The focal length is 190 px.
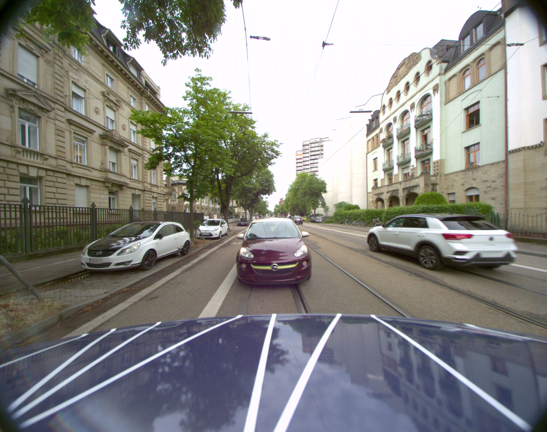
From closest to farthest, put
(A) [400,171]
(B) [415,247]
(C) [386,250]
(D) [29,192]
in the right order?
(B) [415,247] < (C) [386,250] < (D) [29,192] < (A) [400,171]

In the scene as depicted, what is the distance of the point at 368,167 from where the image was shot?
33694 millimetres

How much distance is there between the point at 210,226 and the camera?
15.8m

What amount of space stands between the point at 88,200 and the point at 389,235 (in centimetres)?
2099

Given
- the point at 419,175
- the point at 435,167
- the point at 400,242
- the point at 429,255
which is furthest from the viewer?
the point at 419,175

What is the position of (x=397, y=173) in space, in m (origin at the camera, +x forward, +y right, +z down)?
(25.52, 16.27, -5.88)

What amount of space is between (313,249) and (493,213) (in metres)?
16.5

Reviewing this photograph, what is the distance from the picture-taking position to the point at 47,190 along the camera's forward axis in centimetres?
1232

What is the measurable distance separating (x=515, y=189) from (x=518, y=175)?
39.9 inches

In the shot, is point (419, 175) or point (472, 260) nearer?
point (472, 260)

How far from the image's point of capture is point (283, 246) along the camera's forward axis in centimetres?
444

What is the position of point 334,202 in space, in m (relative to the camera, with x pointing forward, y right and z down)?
(54.24, 16.83, -4.49)

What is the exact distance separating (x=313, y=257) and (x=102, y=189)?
19258mm

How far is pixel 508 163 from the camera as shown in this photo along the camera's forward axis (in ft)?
45.5

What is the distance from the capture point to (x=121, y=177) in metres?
18.3

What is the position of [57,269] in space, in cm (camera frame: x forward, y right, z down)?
(608, -687, 161)

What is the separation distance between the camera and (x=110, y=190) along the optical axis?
1763 centimetres

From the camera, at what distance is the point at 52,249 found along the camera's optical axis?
7.60m

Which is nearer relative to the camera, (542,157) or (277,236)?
(277,236)

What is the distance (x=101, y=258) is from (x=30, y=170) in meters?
12.5

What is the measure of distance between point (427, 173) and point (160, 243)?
23.4m

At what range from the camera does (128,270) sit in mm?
5246

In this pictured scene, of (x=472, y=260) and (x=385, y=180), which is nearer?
(x=472, y=260)
